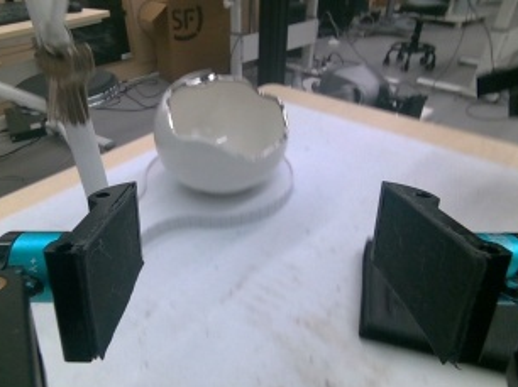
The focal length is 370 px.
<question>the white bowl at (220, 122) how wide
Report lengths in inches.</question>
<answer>4.9 inches</answer>
